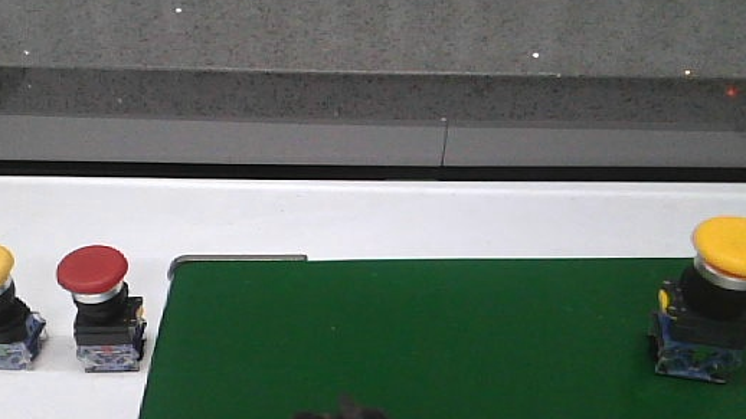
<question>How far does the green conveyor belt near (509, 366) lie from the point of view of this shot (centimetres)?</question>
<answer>34.9 centimetres</answer>
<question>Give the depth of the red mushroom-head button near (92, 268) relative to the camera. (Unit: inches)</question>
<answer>15.6 inches</answer>
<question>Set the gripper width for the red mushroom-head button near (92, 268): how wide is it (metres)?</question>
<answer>0.037 metres</answer>
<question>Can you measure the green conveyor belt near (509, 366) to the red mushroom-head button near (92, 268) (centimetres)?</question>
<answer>23.1 centimetres</answer>
